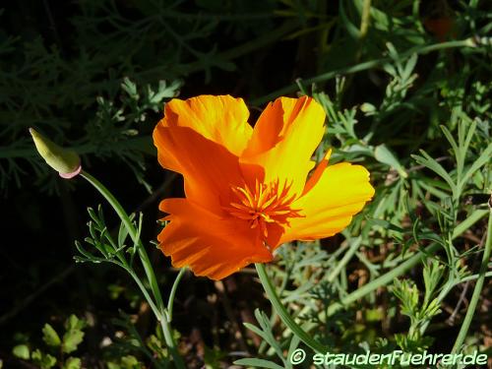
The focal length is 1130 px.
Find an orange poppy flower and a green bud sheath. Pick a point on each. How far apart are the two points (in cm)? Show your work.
Orange poppy flower: at (250, 182), depth ≈ 34.4 cm
Green bud sheath: at (57, 155), depth ≈ 30.3 cm
Gap in the image plane ≈ 5.2 cm
Depth gap = 34.4 − 30.3 = 4.1 cm
Total distance = √(gap in the image plane² + depth gap²) = √(5.2² + 4.1²) = 6.6 cm
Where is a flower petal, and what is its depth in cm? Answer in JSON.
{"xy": [204, 145], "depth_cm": 33.1}
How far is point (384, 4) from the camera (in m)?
0.427
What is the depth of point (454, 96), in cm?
41.5
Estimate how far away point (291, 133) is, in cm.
33.5
